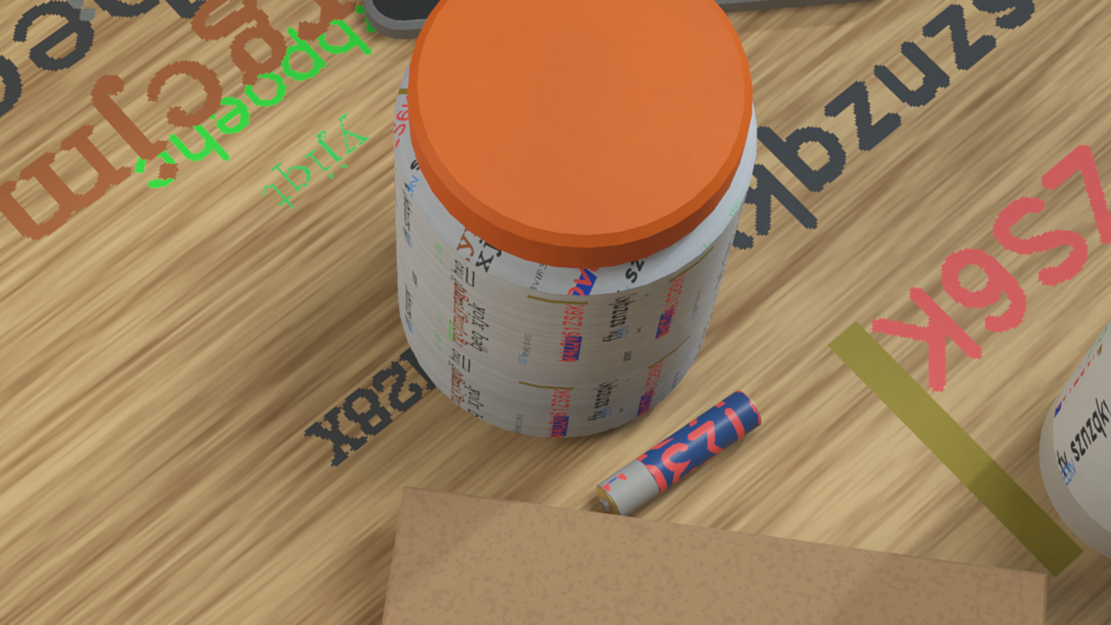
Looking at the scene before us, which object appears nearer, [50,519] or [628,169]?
[628,169]

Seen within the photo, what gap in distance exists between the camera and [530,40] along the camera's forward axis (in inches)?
20.23

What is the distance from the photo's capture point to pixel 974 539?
600mm

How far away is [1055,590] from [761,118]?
14.5 centimetres

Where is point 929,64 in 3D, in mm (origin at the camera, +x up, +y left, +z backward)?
(67, -100, -650)

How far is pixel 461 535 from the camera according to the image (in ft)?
1.842

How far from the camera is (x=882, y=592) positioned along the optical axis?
1.842ft

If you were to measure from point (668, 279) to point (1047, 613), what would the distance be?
146 millimetres

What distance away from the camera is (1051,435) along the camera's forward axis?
59.7 cm

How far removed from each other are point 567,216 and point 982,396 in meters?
0.162

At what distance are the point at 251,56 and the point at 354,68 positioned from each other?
0.027 metres

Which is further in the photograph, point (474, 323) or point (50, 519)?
point (50, 519)

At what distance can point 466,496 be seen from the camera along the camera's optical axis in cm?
56.5

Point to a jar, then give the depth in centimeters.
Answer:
[567, 202], 50.0 centimeters

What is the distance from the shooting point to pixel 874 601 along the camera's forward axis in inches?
22.07

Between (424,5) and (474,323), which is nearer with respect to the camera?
(474,323)

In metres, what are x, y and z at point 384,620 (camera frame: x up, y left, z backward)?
(-0.070, 0.039, -0.553)

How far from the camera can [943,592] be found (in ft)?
1.845
